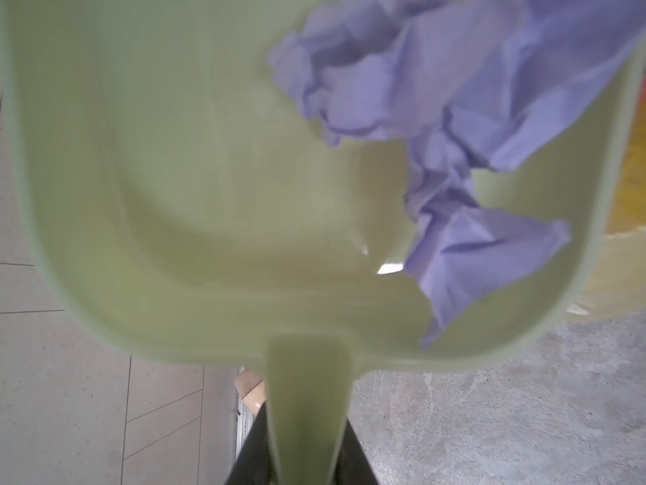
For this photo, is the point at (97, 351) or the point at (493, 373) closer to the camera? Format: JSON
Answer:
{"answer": "point at (97, 351)"}
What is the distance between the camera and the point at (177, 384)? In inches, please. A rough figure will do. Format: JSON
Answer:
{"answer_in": 13}
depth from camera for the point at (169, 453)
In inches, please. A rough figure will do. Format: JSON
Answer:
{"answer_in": 12}
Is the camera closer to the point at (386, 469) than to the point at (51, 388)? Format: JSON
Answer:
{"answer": false}
